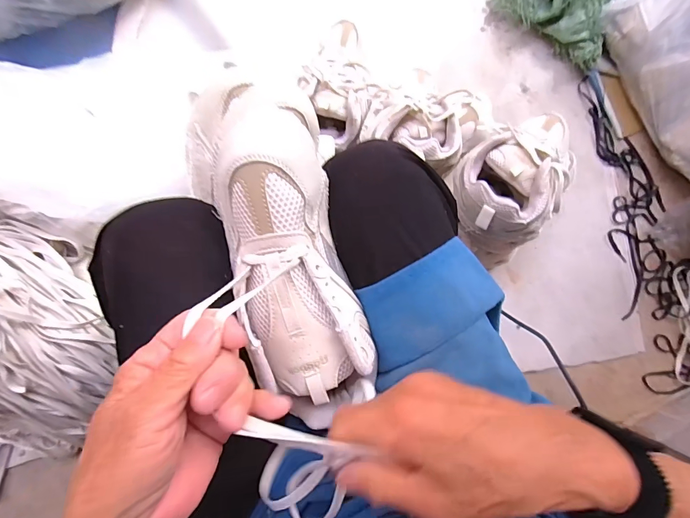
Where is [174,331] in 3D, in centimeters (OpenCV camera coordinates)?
(-9.6, 4.1, 21.0)

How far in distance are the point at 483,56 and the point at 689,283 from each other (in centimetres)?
64.9

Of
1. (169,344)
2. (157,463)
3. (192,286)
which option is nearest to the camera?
(157,463)

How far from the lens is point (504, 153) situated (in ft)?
1.56

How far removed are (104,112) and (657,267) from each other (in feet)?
3.48

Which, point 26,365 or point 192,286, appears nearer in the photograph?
point 192,286

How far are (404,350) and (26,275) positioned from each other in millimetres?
456

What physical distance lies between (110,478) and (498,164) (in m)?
0.48

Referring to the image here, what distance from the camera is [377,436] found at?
0.19 m

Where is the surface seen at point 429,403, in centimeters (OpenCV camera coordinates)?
(4.2, 7.3, 18.8)

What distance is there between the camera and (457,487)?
0.572 ft

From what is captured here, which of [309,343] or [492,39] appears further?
[492,39]

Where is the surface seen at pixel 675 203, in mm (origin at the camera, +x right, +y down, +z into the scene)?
(699, -117, 789)

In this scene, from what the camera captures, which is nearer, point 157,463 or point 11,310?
point 157,463

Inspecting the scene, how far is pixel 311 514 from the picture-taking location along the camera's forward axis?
0.27 metres

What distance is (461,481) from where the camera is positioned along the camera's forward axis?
174 millimetres

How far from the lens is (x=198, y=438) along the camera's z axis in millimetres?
210

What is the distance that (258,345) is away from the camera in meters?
0.26

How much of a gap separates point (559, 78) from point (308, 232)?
2.709ft

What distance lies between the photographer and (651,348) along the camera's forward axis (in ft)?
2.55

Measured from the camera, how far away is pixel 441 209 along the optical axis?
0.33 meters

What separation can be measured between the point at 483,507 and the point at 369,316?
0.16 meters

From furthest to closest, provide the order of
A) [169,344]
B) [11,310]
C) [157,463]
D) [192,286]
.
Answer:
1. [11,310]
2. [192,286]
3. [169,344]
4. [157,463]
